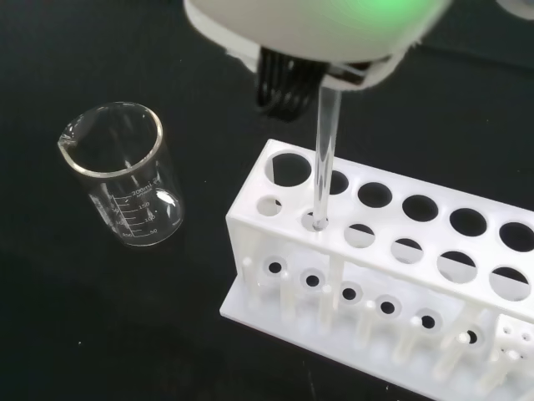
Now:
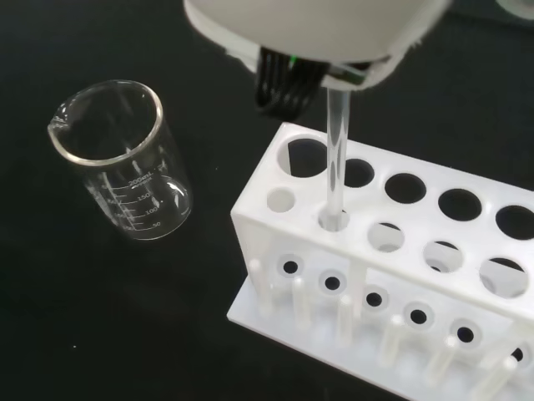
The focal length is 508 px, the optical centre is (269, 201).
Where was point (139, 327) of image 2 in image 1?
[139, 323]
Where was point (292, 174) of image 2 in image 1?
[277, 184]
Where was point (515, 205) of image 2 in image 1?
[465, 208]
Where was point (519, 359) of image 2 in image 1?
[473, 341]
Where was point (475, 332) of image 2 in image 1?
[436, 320]
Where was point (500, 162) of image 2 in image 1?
[455, 173]
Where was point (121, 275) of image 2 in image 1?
[121, 278]
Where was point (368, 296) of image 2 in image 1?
[344, 291]
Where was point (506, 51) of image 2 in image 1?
[459, 76]
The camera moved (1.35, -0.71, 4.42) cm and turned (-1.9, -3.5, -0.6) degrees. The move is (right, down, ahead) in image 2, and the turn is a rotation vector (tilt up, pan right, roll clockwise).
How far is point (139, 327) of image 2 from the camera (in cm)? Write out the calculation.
In image 1: (139, 323)
Lens distortion: small
Corrected for the turn = (139, 323) rotated by (1.9, 3.5, 0.6) degrees = (171, 303)
Shift in x = 171 - 139 = 32 px
Pixels from centre = 171 - 269 = -98 px
Depth = (focal length * move right - pixels from centre * move ahead) / shift = (508 * 1.35 - (-98) * 4.42) / 32 = (685.8 - (-433.16)) / 32 = 1118.96 / 32 = 35.0 cm
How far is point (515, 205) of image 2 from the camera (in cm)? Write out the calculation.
In image 1: (465, 208)
Lens distortion: small
Corrected for the turn = (465, 208) rotated by (1.9, 3.5, 0.6) degrees = (502, 193)
Shift in x = 502 - 515 = -13 px
Pixels from centre = 502 - 269 = 233 px
Depth = (focal length * move right - pixels from centre * move ahead) / shift = (508 * 1.35 - 233 * 4.42) / (-13) = (685.8 - 1029.86) / (-13) = -344.06 / (-13) = 26.5 cm
